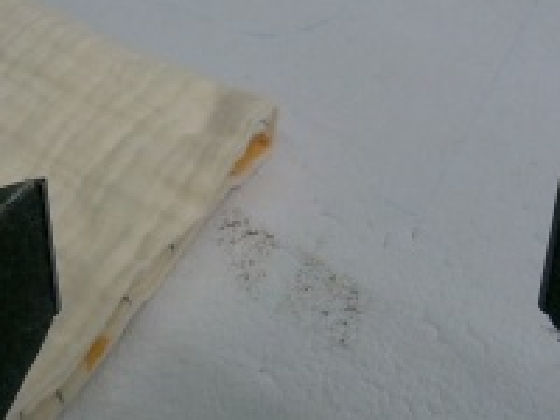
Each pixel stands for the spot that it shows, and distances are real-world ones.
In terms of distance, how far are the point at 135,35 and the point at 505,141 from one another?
0.484ft

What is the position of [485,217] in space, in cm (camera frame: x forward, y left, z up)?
(19.6, -6.4, -0.2)

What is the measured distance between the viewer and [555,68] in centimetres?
24.8

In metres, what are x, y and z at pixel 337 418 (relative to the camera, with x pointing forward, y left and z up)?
(0.152, -0.014, -0.051)

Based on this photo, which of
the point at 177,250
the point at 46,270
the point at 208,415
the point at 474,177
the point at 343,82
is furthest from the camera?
the point at 343,82

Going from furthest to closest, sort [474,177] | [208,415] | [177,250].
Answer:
[474,177]
[177,250]
[208,415]

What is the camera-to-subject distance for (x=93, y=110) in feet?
0.684

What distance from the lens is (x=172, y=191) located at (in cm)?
18.3

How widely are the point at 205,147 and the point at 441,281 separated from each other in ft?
0.270

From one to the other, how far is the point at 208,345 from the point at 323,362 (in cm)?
3.0

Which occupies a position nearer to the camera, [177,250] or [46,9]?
[177,250]

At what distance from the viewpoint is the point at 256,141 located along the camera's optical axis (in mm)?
205

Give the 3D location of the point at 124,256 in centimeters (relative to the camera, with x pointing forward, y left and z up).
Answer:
(16.6, 4.3, -1.3)

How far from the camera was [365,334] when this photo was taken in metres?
0.167

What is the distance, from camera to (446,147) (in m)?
0.215

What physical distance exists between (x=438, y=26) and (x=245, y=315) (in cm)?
16.2

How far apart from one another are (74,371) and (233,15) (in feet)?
0.546

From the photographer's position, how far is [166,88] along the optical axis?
0.713 ft

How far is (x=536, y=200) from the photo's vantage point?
20.2 cm

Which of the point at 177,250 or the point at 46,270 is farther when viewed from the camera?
the point at 177,250

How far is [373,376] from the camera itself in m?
0.159

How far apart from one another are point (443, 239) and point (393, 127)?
4.9 centimetres

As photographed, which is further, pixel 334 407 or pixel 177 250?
pixel 177 250
